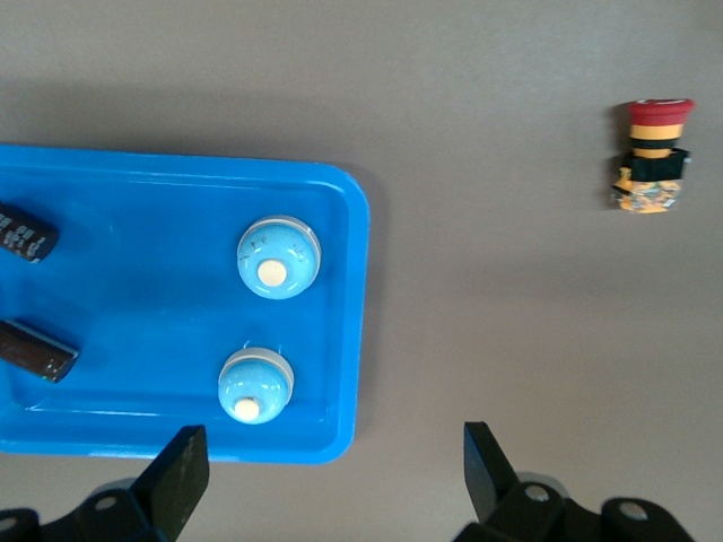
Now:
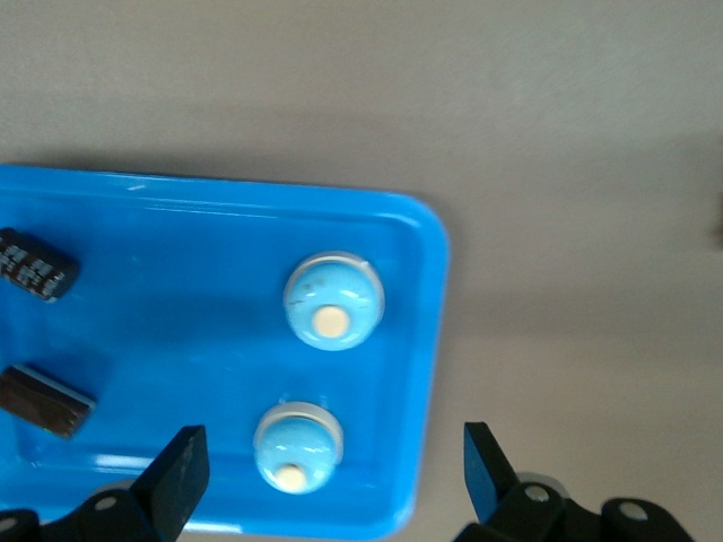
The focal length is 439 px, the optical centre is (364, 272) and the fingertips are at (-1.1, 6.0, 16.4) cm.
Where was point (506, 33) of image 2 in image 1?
[414, 26]
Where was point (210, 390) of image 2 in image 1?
[179, 339]
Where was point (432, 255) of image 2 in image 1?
[356, 217]
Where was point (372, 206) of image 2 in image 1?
[306, 175]
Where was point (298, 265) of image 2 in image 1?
[248, 227]
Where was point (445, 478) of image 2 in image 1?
[381, 413]
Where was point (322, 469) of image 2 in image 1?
[274, 402]
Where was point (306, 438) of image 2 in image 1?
[260, 376]
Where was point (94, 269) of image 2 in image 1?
[71, 235]
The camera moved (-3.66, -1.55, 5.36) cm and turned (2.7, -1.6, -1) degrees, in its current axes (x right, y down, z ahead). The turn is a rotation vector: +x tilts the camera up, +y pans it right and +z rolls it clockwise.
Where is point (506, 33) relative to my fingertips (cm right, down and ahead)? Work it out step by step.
Same point in image 1: (414, 26)
Lens distortion: small
Without the rotation = (414, 26) rotated by (-2.7, 1.6, 1) degrees = (429, 53)
Disparity in x = 429 - 506 = -77 px
Pixels from centre = 429 - 364 = 65 px
Depth = (focal length × move right - pixels from centre × move ahead) / disparity = (439 × (-3.66) - 65 × 5.36) / (-77) = (-1606.74 - 348.4) / (-77) = -1955.14 / (-77) = 25.4 cm
Right of the camera ≈ 8.4 cm
Down from the camera ≈ -14.0 cm
Offset = (right, down, depth) - fingertips = (8.4, -14.0, 25.4) - (-1.1, 6.0, 16.4) = (9.5, -20.0, 9.0) cm
Between the fingers? no
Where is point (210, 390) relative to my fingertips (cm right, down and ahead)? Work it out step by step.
Same point in image 1: (179, 339)
Lens distortion: small
Without the rotation = (179, 339) rotated by (-2.7, 1.6, 1) degrees = (191, 356)
Disparity in y = 356 - 390 = -34 px
Pixels from centre = 356 - 272 = 84 px
Depth = (focal length × move down - pixels from centre × move ahead) / disparity = (439 × (-1.55) - 84 × 5.36) / (-34) = (-680.45 - 450.24) / (-34) = -1130.69 / (-34) = 33.3 cm
Right of the camera = (x - centre x) × depth / focal length = (210 - 364) × 33.3 / 439 = -11.7 cm
Down from the camera = (y - centre y) × depth / focal length = (390 - 272) × 33.3 / 439 = 9.0 cm
Offset = (right, down, depth) - fingertips = (-11.7, 9.0, 33.3) - (-1.1, 6.0, 16.4) = (-10.6, 3.0, 16.9) cm
Between the fingers? no
